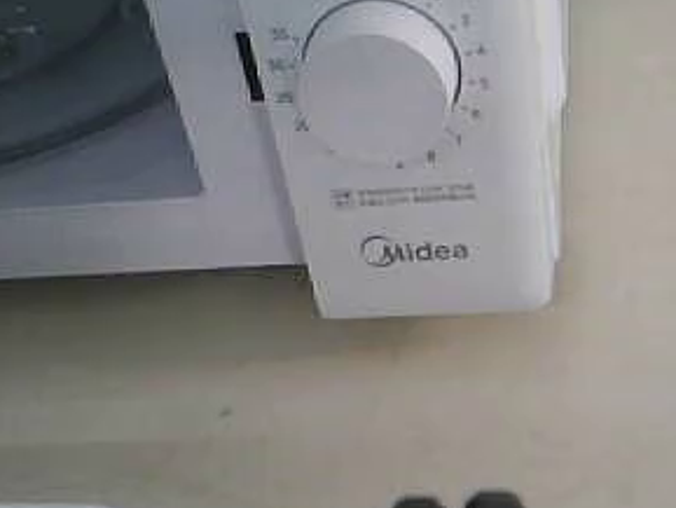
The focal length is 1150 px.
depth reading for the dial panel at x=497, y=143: 13 in
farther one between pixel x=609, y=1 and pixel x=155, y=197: pixel x=609, y=1
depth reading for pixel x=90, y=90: 20 in
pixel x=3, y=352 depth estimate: 18 in
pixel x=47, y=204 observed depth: 17 in
